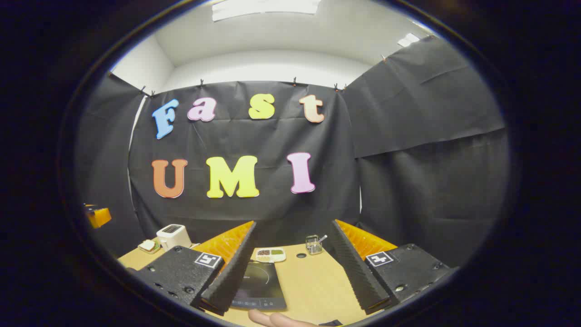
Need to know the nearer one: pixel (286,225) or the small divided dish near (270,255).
The small divided dish near (270,255)
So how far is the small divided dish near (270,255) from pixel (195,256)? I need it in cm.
~74.8 cm
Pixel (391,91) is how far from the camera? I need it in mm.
~613 mm
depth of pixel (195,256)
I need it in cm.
~6.0 cm
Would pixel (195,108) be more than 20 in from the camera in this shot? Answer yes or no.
Yes
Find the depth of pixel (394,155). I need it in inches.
~26.6 in
